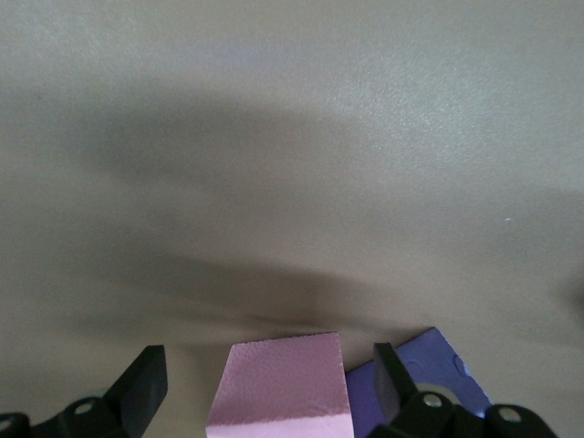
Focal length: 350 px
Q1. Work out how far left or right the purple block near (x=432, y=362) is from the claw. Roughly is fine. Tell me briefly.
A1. That's 8 cm right.

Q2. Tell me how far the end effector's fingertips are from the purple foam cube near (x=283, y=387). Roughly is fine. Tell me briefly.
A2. Roughly 2 cm.

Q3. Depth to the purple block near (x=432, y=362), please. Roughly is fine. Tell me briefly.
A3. Depth: 17 cm.

